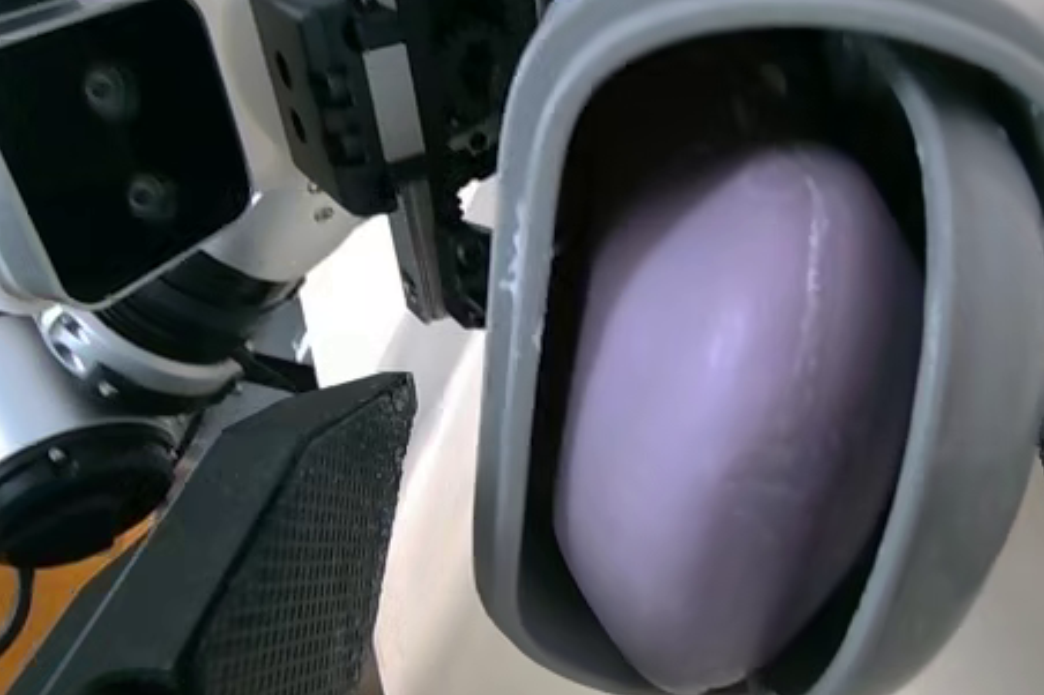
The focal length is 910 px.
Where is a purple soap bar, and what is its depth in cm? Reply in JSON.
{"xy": [749, 352], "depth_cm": 6.4}
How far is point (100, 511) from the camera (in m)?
0.28
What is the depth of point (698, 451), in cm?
6.5
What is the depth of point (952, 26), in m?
0.07
